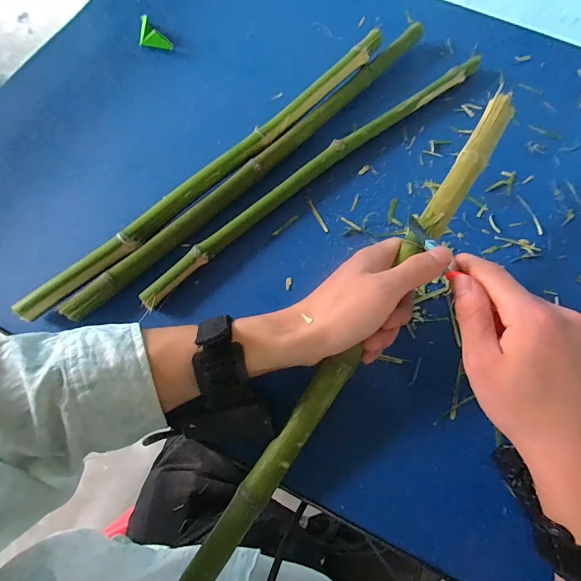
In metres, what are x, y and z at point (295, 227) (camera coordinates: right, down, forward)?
(0.005, -0.066, 0.358)

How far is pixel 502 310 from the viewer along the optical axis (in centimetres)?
23.8

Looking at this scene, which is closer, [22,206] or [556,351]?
[556,351]

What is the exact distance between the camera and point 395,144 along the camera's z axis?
0.393 meters

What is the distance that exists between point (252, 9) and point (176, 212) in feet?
1.091

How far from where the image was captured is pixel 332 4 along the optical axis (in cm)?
46.2

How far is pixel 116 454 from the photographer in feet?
3.516

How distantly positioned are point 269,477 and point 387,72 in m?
0.468

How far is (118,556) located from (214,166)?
41.2cm

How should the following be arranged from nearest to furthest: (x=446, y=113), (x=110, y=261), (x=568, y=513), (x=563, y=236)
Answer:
(x=568, y=513), (x=110, y=261), (x=563, y=236), (x=446, y=113)

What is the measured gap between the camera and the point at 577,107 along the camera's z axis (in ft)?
1.376

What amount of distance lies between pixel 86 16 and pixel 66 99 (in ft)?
0.415

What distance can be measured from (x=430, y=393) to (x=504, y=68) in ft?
1.377

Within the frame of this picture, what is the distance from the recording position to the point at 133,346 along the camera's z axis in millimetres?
243

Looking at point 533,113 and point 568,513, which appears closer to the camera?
point 568,513

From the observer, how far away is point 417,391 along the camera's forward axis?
31.5cm

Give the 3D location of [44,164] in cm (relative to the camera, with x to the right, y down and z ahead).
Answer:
(-26.9, -13.8, 37.6)

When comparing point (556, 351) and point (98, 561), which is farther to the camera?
point (98, 561)

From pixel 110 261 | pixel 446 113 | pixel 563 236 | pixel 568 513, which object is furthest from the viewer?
pixel 446 113

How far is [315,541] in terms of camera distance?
0.478m

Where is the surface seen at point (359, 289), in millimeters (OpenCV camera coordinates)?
(47, -1, 240)

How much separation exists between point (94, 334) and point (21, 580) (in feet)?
0.640

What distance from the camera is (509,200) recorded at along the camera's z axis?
14.76 inches
